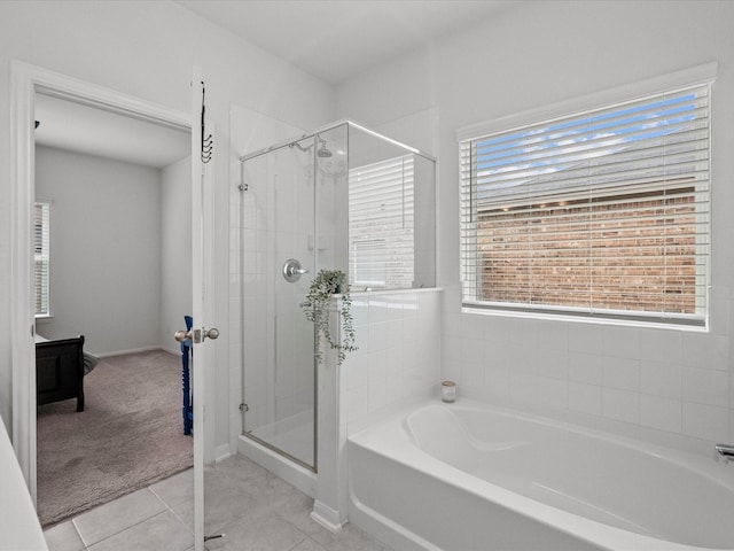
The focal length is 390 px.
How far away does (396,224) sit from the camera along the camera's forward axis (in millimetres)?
2320

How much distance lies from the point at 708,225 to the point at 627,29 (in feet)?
3.34

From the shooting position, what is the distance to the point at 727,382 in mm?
1676

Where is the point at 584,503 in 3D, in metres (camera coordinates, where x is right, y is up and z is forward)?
(1.02, -1.07, 1.84)

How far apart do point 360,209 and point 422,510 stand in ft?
4.66

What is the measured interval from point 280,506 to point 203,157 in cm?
173

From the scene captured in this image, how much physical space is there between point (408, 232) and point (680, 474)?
170 centimetres

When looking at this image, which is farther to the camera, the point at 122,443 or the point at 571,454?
the point at 122,443

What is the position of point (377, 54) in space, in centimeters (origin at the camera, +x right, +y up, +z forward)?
(8, 158, 280)

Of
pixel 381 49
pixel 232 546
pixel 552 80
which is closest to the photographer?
pixel 232 546

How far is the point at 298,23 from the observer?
2.45 m

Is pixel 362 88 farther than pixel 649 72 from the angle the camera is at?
Yes

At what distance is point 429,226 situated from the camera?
2543 millimetres

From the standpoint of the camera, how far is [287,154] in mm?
2225

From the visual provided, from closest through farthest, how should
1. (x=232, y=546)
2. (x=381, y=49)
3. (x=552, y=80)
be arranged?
(x=232, y=546), (x=552, y=80), (x=381, y=49)

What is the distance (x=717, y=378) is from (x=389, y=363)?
1.47 meters

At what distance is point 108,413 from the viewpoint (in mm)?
2422

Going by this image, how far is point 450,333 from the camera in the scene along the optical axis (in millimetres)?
2523

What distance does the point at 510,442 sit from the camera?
212 centimetres

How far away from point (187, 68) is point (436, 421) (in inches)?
98.1

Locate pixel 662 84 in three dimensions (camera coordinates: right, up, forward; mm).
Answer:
(1363, 881, 1807)

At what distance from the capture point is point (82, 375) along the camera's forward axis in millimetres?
2295

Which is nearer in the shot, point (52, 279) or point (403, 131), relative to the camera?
point (52, 279)
